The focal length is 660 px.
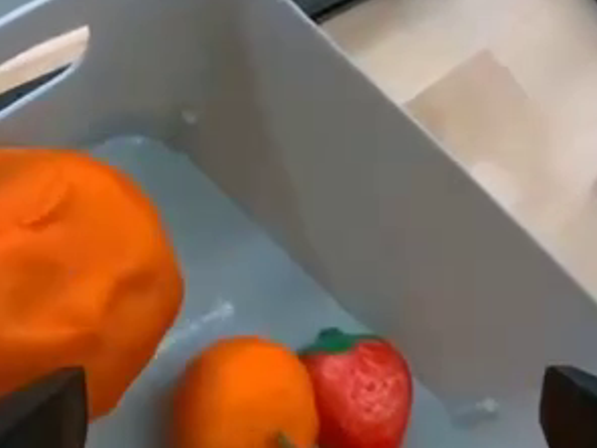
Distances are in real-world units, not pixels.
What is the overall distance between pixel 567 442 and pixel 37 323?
106mm

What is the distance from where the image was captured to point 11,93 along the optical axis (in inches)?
8.59

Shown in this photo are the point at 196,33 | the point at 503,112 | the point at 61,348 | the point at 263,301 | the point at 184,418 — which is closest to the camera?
the point at 61,348

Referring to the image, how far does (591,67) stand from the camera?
386 millimetres

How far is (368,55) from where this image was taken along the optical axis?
0.313 metres

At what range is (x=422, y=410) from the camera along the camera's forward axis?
0.766 ft

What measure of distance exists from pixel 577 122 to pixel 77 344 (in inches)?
11.96

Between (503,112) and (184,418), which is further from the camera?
(503,112)

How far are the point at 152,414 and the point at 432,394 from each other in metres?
0.104

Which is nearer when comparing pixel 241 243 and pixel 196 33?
pixel 196 33

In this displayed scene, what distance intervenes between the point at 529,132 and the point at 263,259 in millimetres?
174

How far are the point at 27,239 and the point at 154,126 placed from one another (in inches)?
3.77

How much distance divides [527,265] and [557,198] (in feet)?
0.502

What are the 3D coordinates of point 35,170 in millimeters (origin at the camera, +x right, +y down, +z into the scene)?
(-63, -13, 153)

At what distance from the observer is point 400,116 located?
0.183 metres

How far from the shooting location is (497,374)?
8.45 inches

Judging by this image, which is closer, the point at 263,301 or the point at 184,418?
the point at 184,418

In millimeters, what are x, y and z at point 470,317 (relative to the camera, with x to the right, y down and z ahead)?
(54, 30, 207)

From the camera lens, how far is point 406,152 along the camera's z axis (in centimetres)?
18.8

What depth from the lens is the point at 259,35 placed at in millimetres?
193

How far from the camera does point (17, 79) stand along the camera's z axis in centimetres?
22.5

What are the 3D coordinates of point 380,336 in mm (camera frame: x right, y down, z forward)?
(29, 41, 236)

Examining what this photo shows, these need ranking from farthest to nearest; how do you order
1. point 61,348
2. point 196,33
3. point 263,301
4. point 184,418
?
1. point 263,301
2. point 196,33
3. point 184,418
4. point 61,348
